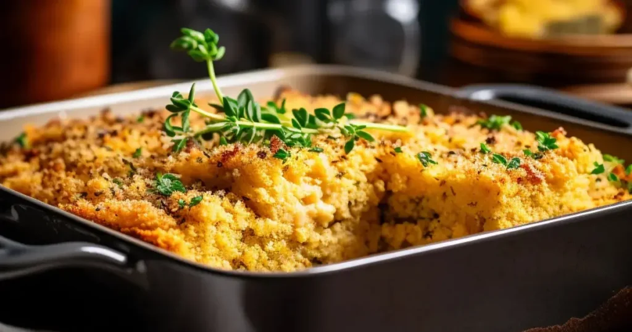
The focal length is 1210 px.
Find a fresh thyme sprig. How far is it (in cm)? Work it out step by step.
Pixel: (252, 113)
Opposite edges: (174, 92), (407, 130)
Apparent span = sqrt((407 - 174)^2 + (130 - 92)^2) = 236 px
Actual span: about 7.0 cm
Depth = focal length * actual span / apparent span = 1210 * 7.0 / 236 = 35.9 cm
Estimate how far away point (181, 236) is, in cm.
30.9
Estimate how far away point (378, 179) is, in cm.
35.0
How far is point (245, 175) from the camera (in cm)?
32.9
